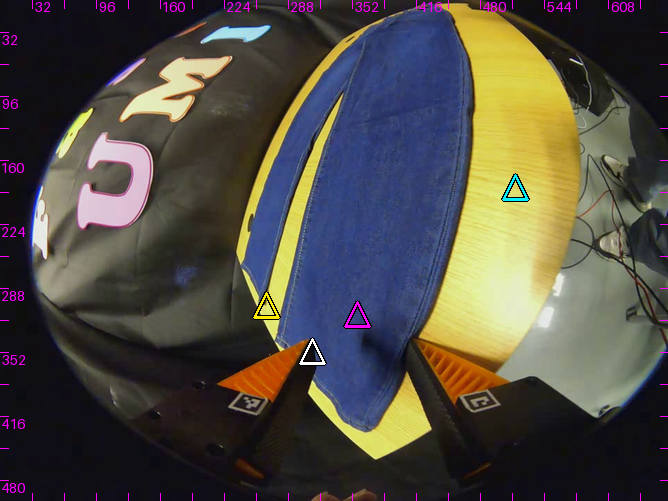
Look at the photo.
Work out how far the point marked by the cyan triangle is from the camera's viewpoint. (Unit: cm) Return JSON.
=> {"answer_cm": 8.8}
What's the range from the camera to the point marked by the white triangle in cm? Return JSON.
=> {"answer_cm": 13.9}
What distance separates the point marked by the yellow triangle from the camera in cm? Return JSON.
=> {"answer_cm": 38.5}
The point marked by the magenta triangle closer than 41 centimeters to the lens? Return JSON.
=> {"answer": true}
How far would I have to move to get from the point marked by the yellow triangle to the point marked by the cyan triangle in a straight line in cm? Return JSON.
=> {"answer_cm": 40.2}
